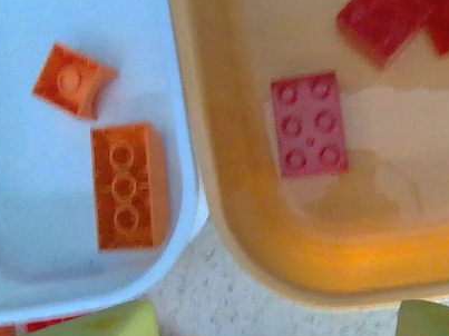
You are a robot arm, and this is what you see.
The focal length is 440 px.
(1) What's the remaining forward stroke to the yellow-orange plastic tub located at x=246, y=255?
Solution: Around 6 cm to go.
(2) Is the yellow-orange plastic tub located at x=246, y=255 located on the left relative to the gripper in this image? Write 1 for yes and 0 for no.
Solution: 1
